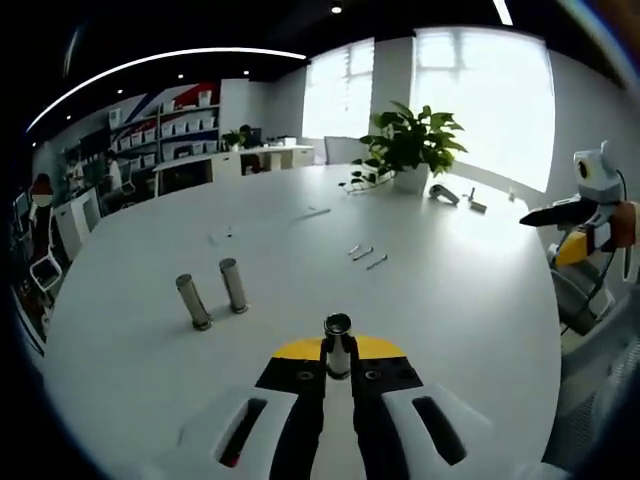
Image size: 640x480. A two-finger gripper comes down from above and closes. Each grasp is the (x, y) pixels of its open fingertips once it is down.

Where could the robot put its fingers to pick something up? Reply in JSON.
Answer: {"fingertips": [[177, 310], [209, 295]]}

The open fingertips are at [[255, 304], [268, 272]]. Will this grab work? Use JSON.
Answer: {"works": false, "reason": "misses"}

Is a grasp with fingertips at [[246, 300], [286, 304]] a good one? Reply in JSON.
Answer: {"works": false, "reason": "misses"}

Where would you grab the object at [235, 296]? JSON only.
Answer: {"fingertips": [[213, 280], [255, 289]]}

